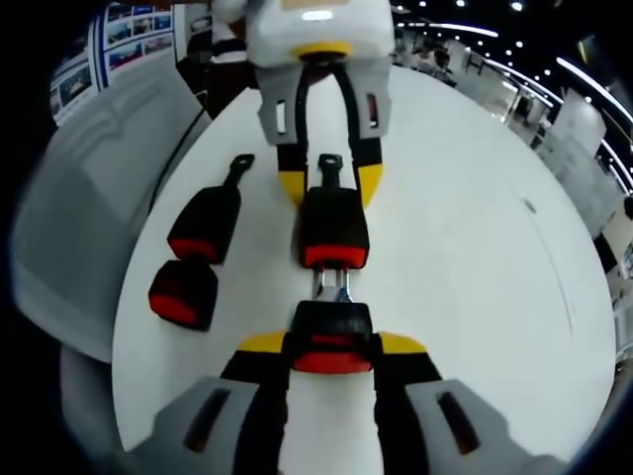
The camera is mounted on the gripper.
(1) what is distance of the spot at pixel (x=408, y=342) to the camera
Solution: approximately 3.4in
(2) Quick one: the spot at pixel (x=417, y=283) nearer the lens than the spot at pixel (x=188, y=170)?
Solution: yep
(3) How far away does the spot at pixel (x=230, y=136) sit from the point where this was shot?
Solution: approximately 11.0in
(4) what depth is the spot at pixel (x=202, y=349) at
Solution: approximately 4.7in
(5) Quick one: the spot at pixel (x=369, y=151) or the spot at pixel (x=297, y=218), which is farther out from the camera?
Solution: the spot at pixel (x=297, y=218)
